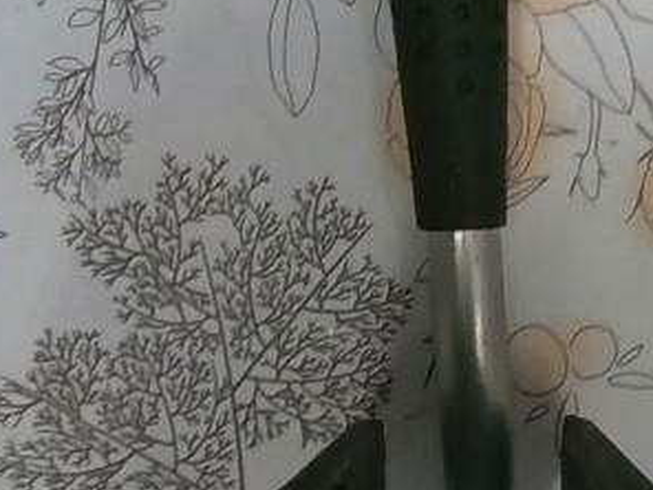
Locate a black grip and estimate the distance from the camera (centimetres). <444, 9>, 13 centimeters
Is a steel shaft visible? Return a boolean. True
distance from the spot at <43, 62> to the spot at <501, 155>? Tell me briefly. roughly 8 centimeters
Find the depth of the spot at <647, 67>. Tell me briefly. 14 centimeters or so.
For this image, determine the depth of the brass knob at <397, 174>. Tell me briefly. There isn't a brass knob in this view.
